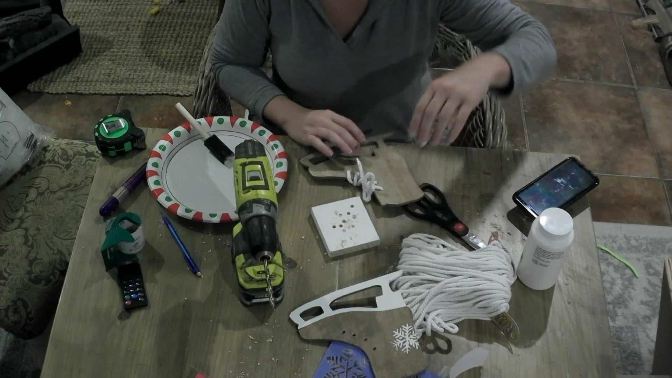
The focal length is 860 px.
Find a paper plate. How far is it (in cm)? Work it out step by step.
Location: (204, 172)
Edge pixels: (151, 189), (278, 141)
Size in the image = sqrt((278 - 151)^2 + (189 - 141)^2) = 136 px
Physical size: about 23.7 cm
Distance from the camera = focal length * physical size / size in the image = 860 * 23.7 / 136 = 149.9 cm
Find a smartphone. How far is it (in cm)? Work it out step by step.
Location: (556, 187)
Edge pixels: (516, 204), (592, 172)
Size in the image = sqrt((592 - 516)^2 + (204 - 172)^2) = 82 px
Physical size: about 14.2 cm
Distance from the camera = focal length * physical size / size in the image = 860 * 14.2 / 82 = 148.9 cm
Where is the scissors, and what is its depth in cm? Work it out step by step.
Location: (441, 214)
Edge pixels: (420, 198), (482, 247)
Size in the image = sqrt((482 - 420)^2 + (247 - 198)^2) = 79 px
Physical size: about 13.4 cm
Distance from the camera = focal length * physical size / size in the image = 860 * 13.4 / 79 = 145.9 cm
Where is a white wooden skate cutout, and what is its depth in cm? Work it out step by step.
Location: (368, 327)
Edge pixels: (308, 302), (427, 357)
Size in the image = sqrt((427 - 308)^2 + (357 - 302)^2) = 131 px
Physical size: about 20.1 cm
Distance from the camera = focal length * physical size / size in the image = 860 * 20.1 / 131 = 132.0 cm
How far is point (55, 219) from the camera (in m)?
1.794
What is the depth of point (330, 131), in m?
1.512
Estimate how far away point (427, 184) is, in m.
1.503
